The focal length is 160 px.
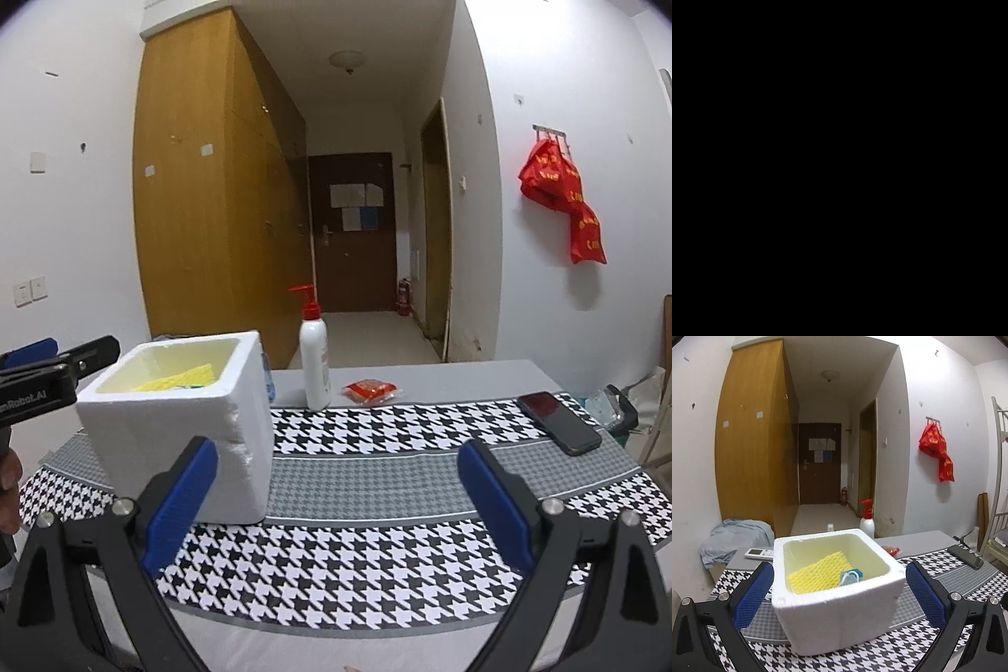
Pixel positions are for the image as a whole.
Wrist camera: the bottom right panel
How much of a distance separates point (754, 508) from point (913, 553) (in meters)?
1.357

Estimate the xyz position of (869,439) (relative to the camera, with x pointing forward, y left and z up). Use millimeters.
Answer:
(2686, -527, 1173)

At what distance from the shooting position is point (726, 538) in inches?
40.83

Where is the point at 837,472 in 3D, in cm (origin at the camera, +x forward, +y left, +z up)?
(392.8, 7.3, 79.8)

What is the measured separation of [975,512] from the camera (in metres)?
1.696

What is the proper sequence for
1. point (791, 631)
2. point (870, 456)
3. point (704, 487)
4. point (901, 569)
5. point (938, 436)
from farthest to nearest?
point (870, 456), point (938, 436), point (704, 487), point (901, 569), point (791, 631)

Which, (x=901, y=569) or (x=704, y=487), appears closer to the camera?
(x=901, y=569)

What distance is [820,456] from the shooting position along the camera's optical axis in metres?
3.765

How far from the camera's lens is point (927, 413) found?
49.41 inches

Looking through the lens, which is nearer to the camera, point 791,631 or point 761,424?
point 791,631

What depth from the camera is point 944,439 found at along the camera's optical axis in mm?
1260

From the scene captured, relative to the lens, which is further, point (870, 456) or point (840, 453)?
point (840, 453)

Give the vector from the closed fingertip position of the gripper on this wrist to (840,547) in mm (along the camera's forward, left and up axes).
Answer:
(184, -2, -43)

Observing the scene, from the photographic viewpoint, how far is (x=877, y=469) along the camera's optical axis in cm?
211.8

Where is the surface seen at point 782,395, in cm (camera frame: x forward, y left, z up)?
(148.6, 67.9, 131.4)

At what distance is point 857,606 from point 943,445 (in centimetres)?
161.9

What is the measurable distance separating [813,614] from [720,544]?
48.29 inches

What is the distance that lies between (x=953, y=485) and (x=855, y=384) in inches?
92.33

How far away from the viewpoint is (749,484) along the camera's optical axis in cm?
127.6

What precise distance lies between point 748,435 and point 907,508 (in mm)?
1648

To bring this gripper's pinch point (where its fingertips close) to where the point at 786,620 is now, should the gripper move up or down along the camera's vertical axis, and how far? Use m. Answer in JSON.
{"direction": "down", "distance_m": 0.088}

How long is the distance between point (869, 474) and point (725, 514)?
7.854 ft

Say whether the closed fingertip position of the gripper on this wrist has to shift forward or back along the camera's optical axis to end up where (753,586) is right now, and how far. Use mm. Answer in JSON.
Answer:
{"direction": "back", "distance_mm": 52}

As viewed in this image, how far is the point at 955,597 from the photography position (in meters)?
0.057

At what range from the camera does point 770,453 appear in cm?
129.9

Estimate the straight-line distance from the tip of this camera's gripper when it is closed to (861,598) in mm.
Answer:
74

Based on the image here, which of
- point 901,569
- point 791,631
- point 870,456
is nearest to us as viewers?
point 791,631
